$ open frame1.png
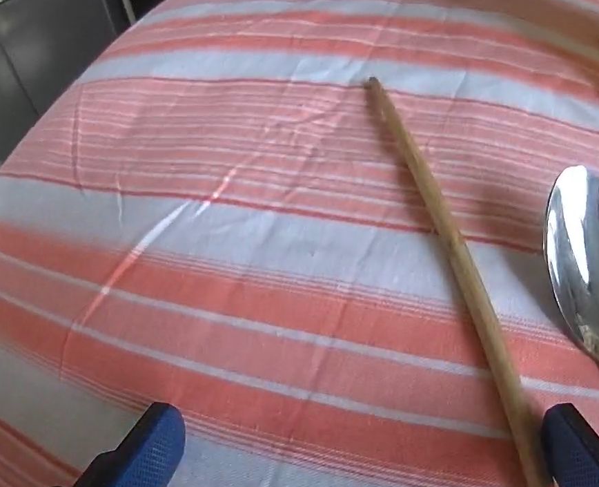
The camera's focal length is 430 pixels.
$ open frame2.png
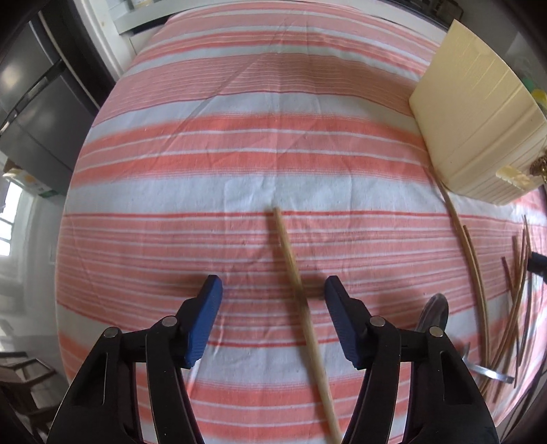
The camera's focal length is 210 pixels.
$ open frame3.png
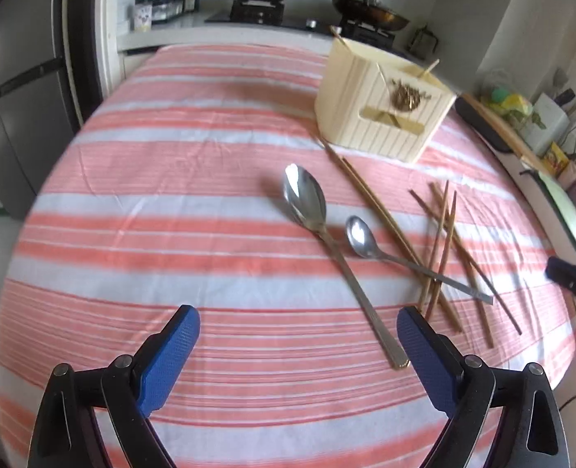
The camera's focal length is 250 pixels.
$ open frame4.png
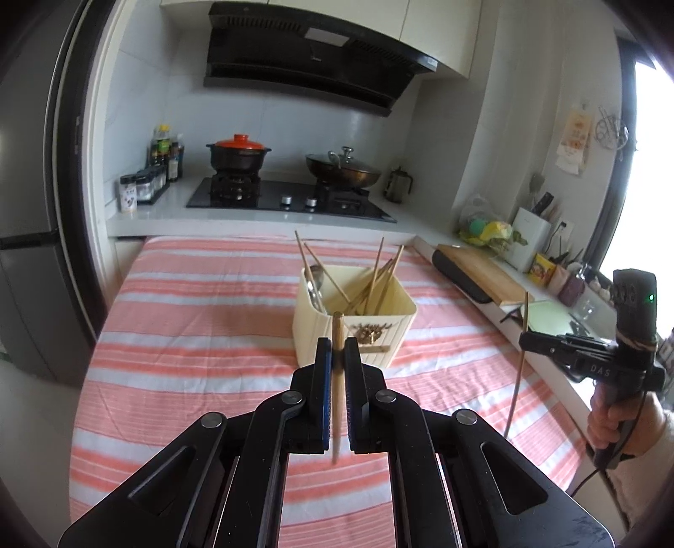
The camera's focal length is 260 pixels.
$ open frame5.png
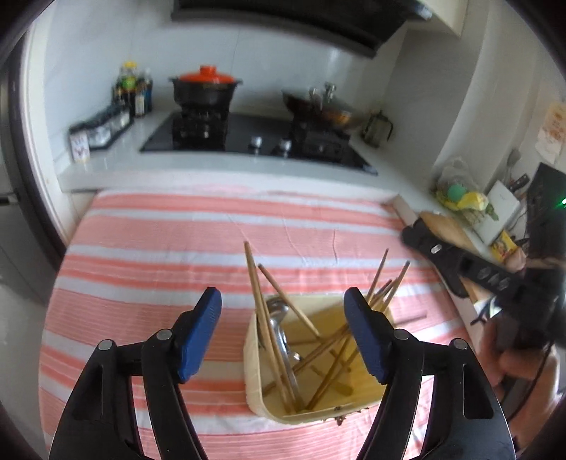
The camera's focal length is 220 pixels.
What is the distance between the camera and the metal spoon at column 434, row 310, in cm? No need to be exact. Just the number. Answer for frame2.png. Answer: 11
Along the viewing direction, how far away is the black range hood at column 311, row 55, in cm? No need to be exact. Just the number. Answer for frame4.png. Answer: 76
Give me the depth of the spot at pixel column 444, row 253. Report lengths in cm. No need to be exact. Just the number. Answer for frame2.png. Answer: 13
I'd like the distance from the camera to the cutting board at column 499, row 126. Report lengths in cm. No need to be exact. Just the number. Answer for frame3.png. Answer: 47
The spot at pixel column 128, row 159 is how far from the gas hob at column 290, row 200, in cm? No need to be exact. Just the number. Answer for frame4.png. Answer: 62
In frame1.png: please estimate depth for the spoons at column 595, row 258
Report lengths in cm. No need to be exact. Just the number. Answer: 11
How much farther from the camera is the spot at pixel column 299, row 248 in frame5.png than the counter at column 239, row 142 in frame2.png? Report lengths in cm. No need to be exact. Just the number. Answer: 30
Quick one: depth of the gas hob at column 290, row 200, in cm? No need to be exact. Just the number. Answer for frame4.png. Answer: 85
